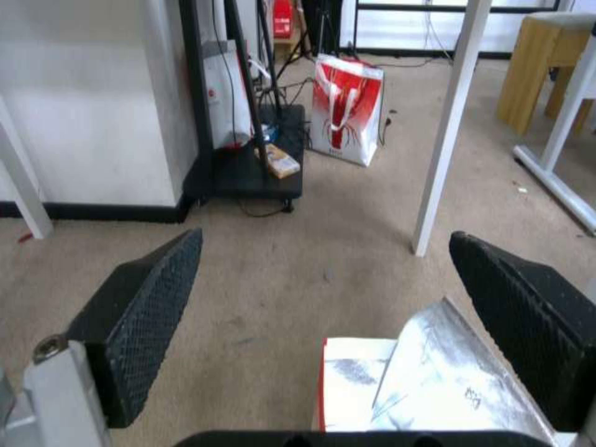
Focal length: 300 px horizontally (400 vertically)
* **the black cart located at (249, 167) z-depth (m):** 1.124
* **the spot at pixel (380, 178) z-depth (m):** 1.266
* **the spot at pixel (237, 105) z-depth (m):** 1.089
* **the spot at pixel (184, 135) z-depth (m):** 1.047
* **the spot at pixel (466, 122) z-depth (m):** 1.720
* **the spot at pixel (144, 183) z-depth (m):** 0.963
